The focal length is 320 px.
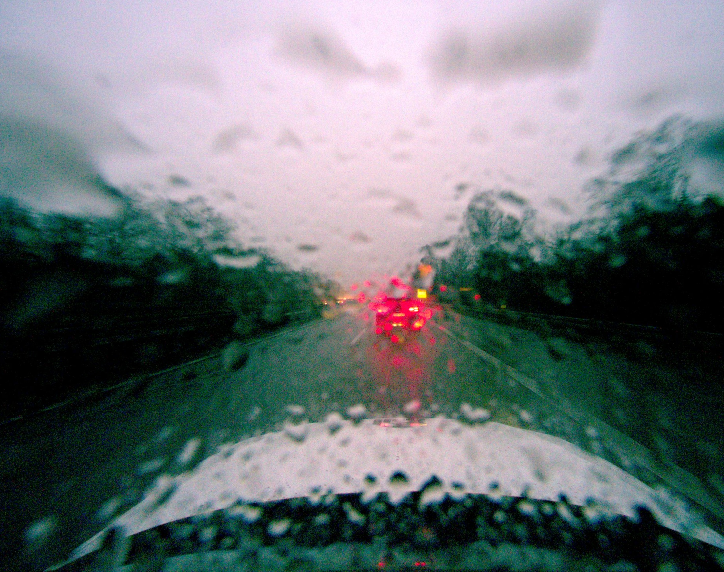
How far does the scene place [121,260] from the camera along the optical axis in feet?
25.8

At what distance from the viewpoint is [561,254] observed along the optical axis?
5684 centimetres

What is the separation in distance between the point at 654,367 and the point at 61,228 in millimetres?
12633

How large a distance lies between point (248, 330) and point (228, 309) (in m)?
1.86

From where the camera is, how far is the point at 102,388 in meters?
6.00

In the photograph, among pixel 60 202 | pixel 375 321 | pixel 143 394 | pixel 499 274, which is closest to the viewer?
pixel 143 394

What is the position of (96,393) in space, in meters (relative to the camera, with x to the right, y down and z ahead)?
(-4.41, 1.79, 5.86)

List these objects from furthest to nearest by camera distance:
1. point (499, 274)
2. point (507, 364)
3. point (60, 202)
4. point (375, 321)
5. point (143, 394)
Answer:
point (499, 274)
point (375, 321)
point (60, 202)
point (507, 364)
point (143, 394)

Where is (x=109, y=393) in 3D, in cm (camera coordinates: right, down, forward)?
(-424, 181, 589)

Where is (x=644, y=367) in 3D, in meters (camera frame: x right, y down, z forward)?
(5.96, 1.69, 6.12)

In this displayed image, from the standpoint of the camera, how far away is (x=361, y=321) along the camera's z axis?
12039mm

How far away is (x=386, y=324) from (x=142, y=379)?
24.1 ft

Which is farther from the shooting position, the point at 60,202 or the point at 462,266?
the point at 462,266

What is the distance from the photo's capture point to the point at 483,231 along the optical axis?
4647 centimetres

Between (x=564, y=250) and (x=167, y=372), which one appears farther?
(x=564, y=250)

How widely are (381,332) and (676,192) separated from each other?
29.5 feet

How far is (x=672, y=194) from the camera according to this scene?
6.23 metres

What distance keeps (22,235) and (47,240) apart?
39 cm

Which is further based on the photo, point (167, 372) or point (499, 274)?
point (499, 274)

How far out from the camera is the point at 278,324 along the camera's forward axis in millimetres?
17101

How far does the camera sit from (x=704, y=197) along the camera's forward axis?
19.4 feet

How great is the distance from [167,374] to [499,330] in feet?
55.6

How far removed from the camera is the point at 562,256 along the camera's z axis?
56628 millimetres
